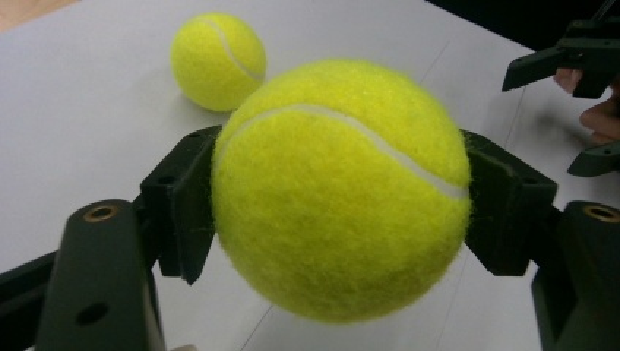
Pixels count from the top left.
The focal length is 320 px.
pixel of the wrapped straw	No wrapped straw in this image.
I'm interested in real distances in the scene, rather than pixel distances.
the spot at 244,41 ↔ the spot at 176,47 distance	4 centimeters.
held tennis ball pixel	339,192
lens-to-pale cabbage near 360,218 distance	Not found.
